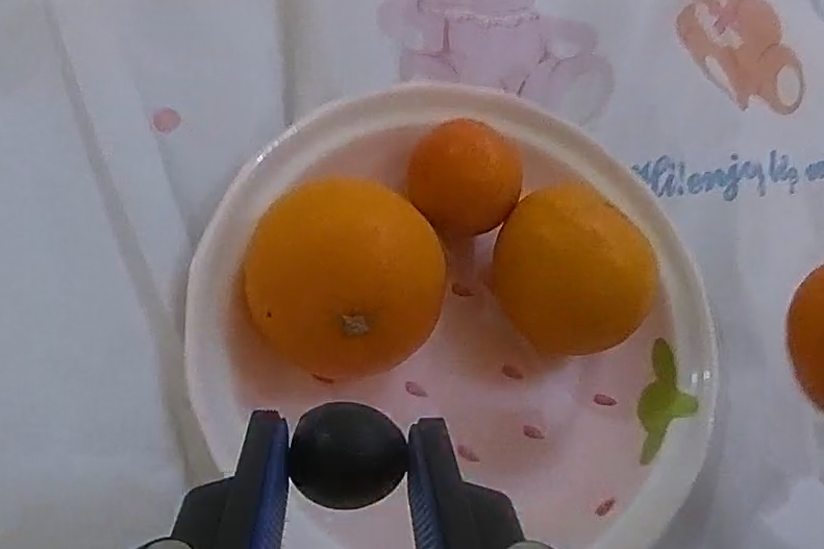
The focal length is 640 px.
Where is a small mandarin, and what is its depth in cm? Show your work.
Location: (464, 175)
Endpoints: (428, 132), (503, 220)
Span in pixels = √((503 − 428)² + (220 − 132)²) = 116 px
Physical span ≈ 4.1 cm
Depth = focal length × physical span ÷ span in pixels = 640 × 4.1 ÷ 116 = 22.6 cm
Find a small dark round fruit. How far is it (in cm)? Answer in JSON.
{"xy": [348, 454], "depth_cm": 11.4}
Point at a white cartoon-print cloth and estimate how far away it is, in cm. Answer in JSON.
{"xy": [28, 73], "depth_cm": 21.7}
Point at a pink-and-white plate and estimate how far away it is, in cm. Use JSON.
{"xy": [691, 272], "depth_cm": 23.2}
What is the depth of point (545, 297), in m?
0.206
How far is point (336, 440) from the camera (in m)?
0.114
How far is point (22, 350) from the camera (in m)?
0.189
